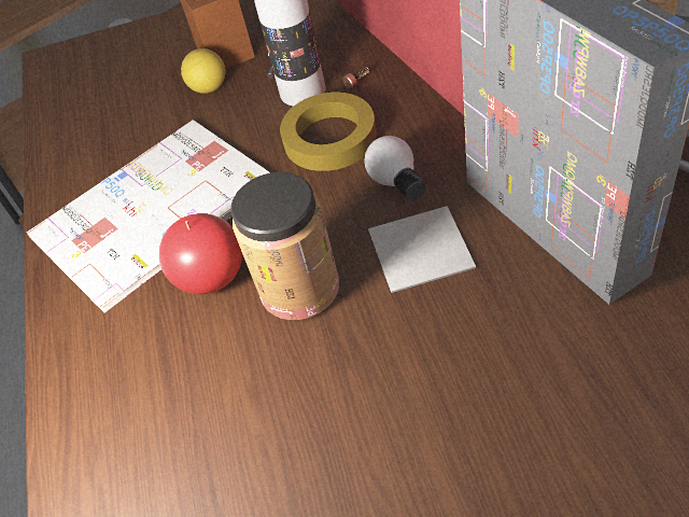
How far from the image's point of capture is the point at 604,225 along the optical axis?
66.4cm

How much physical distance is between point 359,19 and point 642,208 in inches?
22.69

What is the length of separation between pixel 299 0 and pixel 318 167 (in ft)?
0.62

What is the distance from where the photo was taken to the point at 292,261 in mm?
696

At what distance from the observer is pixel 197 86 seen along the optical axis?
39.35 inches

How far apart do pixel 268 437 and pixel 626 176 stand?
37.8cm

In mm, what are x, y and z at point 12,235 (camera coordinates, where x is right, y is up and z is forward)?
(-914, 64, 2151)

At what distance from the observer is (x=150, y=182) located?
91.9cm

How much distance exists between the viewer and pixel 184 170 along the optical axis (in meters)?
0.92

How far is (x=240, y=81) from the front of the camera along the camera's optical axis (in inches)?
40.78

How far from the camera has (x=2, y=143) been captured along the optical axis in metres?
1.88

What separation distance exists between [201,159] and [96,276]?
192 millimetres

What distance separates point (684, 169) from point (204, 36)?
610mm

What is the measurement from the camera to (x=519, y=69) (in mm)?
655

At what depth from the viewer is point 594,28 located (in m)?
0.55

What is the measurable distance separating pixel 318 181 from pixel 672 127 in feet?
1.37

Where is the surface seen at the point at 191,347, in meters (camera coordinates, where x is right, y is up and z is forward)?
(-0.152, -0.088, 0.769)

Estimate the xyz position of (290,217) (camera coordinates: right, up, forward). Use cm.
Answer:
(-4.7, 3.6, 67.5)
